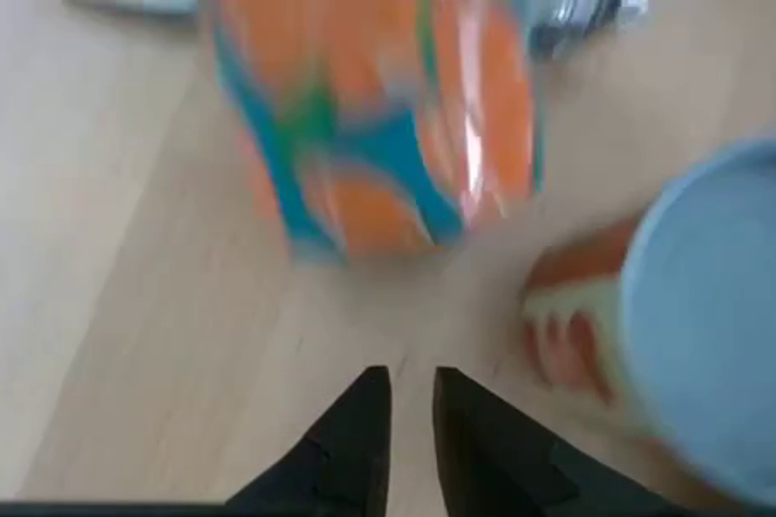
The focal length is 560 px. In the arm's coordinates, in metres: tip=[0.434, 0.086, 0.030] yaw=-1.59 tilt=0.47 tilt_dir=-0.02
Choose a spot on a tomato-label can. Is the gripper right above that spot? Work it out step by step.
Tomato-label can: at (763, 325)
Spot straight below the gripper: (397, 393)
Gap right in the image ~ 0.067 m
Gap up in the image ~ 0.015 m
Image right, in the arm's axes = (cos(yaw), sin(yaw)) = (cos(-1.59), sin(-1.59)) = (-0.019, -1.000)
Image up, in the arm's axes = (-sin(yaw), cos(yaw)) = (1.000, -0.019)
Move = gap right * image right + gap up * image up = 0.067 * (-0.019, -1.000) + 0.015 * (1.000, -0.019) = (0.014, -0.067) m
Target = tip + move = (0.434, 0.086) + (0.014, -0.067) = (0.448, 0.019) m
Length of the move = sqrt(0.014**2 + (-0.067)**2) = 0.068 m
Lined up (within 0.02 m)? 0.068 >= 0.02, so no
